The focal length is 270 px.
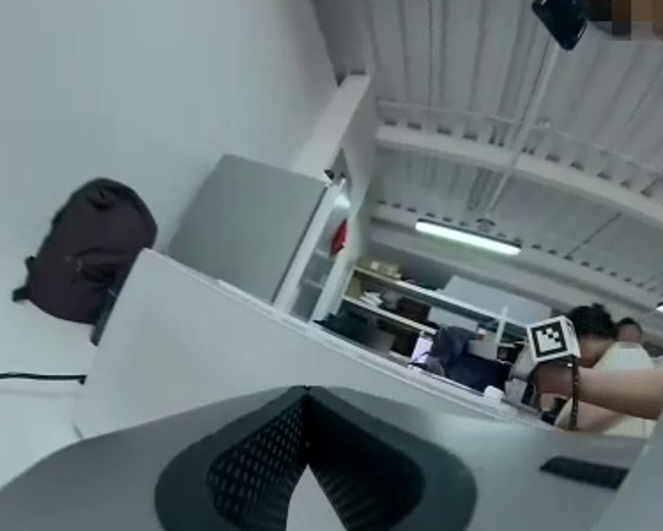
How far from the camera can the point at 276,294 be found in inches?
33.72

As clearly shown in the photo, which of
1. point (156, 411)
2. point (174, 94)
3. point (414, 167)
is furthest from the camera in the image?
point (414, 167)

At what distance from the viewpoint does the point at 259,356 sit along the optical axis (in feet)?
0.635

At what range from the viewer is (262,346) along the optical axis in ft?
0.641

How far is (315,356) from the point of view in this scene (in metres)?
0.184

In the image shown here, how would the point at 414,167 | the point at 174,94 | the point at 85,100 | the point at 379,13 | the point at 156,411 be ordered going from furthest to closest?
the point at 414,167, the point at 379,13, the point at 174,94, the point at 85,100, the point at 156,411

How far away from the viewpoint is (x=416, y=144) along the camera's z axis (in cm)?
222.0

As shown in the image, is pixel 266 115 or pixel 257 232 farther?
pixel 266 115

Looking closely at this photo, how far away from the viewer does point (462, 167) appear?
2.497 meters

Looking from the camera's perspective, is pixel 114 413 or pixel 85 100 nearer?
pixel 114 413

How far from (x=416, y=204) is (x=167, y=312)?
3639mm

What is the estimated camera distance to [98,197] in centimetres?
49.8

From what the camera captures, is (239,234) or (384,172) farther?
(384,172)

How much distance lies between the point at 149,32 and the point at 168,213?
0.690 m

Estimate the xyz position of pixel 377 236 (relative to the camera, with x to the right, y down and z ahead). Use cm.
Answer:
(73.1, -46.0, 417.5)

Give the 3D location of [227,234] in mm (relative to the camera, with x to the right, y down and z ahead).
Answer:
(-385, -114, 931)

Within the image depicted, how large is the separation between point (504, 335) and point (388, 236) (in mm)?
2173

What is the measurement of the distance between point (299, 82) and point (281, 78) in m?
0.200

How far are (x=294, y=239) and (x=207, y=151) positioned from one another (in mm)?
604

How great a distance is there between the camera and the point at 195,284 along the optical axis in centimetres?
22.9

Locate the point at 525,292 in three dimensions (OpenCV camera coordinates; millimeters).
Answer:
(2870, 425, 3502)

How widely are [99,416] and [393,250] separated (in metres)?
4.159

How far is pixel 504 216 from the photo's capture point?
290.9 cm
